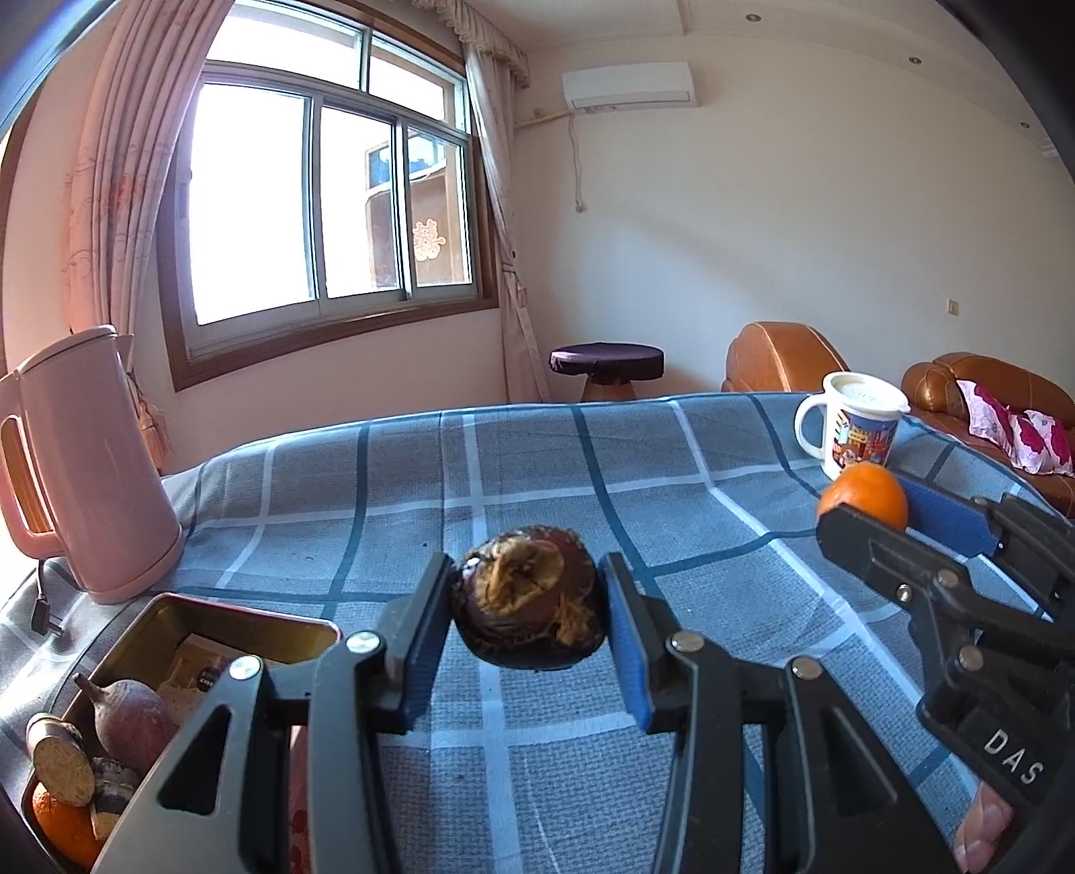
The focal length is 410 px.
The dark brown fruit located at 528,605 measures four centimetres across.
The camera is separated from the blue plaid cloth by fourteen centimetres.
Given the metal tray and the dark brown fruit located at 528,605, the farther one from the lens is the metal tray.
